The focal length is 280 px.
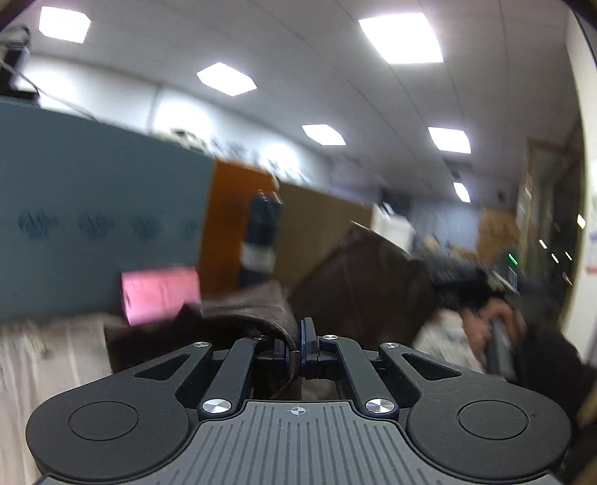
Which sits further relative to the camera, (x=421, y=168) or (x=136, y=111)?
(x=421, y=168)

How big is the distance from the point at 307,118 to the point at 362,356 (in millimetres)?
4677

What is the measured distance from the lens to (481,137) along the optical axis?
302.5 centimetres

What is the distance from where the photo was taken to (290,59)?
247.0 centimetres

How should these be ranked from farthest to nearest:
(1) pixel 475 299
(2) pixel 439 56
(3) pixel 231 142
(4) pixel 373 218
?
(3) pixel 231 142 > (2) pixel 439 56 > (4) pixel 373 218 > (1) pixel 475 299

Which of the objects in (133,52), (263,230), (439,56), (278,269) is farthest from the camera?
(133,52)

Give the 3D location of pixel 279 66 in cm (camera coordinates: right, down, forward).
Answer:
(-23.9, -219.3, 267.0)

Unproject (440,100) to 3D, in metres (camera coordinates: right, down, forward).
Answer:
(1.619, -1.805, 2.554)

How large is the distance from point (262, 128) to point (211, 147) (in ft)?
3.591

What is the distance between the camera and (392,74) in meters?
2.362

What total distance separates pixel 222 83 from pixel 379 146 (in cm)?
299.3

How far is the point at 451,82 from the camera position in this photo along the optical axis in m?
2.117

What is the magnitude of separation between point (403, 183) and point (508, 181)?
7.356 feet

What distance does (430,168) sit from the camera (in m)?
4.971

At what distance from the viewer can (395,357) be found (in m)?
0.084

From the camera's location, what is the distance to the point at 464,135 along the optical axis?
3158mm

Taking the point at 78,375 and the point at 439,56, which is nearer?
the point at 78,375

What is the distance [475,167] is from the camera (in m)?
4.174

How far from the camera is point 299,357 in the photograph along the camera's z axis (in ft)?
0.325

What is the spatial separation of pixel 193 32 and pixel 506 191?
222.80 inches

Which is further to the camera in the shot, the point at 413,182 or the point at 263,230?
the point at 413,182

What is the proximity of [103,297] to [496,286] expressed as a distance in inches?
20.74

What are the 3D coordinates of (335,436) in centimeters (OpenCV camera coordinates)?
(0.7, 3.8, 5.0)
